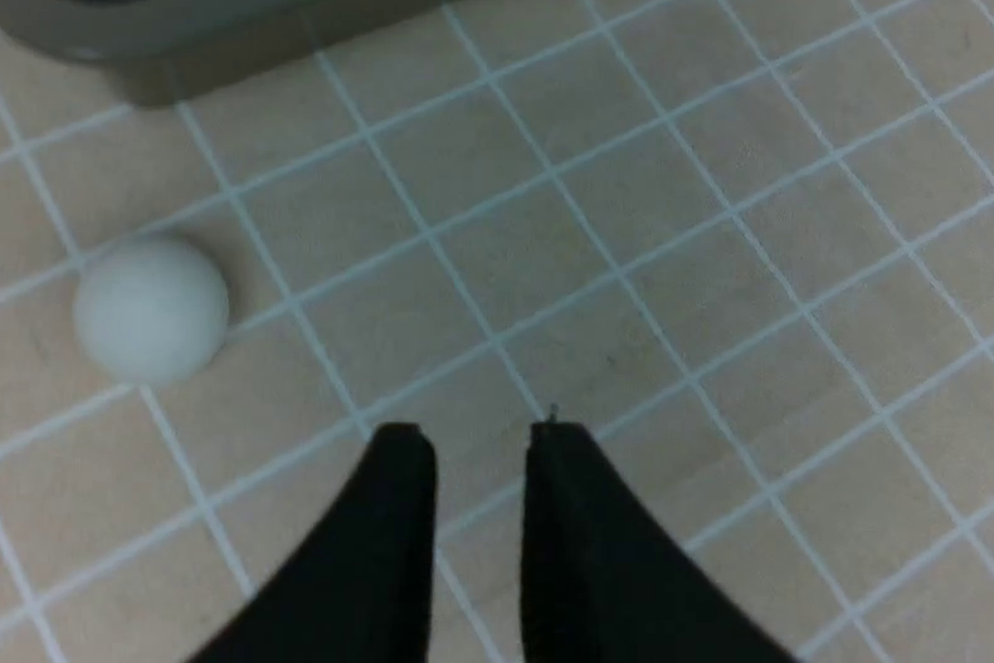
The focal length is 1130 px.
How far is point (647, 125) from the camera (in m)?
0.387
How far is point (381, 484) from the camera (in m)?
0.099
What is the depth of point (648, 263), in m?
0.364
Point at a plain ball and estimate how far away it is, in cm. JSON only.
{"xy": [155, 296], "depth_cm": 29.3}
